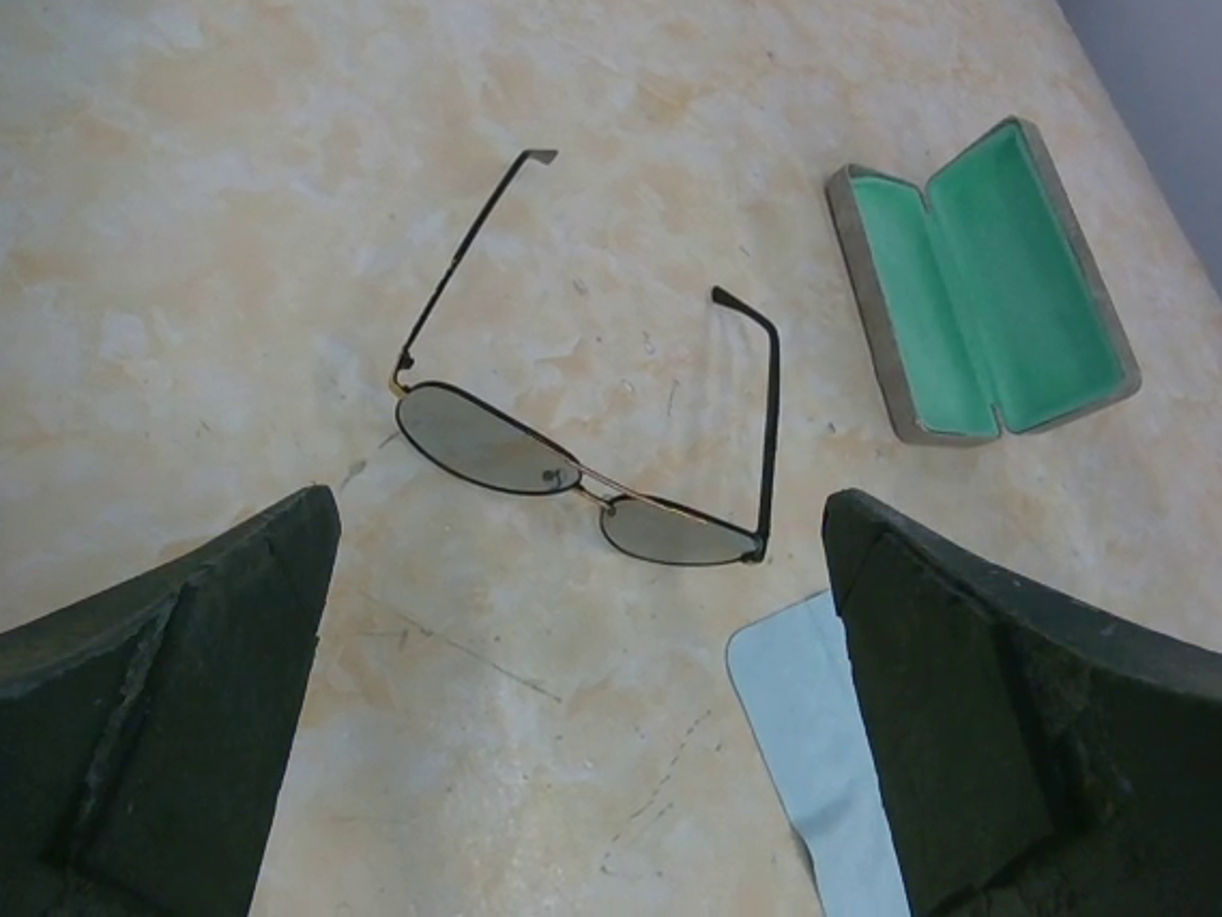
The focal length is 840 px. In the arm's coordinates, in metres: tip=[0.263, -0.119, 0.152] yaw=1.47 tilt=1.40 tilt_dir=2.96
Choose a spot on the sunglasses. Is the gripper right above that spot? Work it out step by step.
Sunglasses: pixel (576, 477)
Spot straight below the gripper: (385, 663)
Error right in the image ≈ 0.043 m
Error up in the image ≈ 0.053 m
Image right, in the arm's axes = (cos(yaw), sin(yaw)) = (cos(1.47), sin(1.47)) = (0.101, 0.995)
Image up, in the arm's axes = (-sin(yaw), cos(yaw)) = (-0.995, 0.101)
Move = error right × image right + error up × image up = 0.043 × (0.101, 0.995) + 0.053 × (-0.995, 0.101) = (-0.048, 0.048) m
Goal = tip + move = (0.263, -0.119) + (-0.048, 0.048) = (0.215, -0.071) m
Distance to move = √((-0.048)² + 0.048²) = 0.068 m
Lined up (within 0.02 m)? 0.068 ≥ 0.02, so no
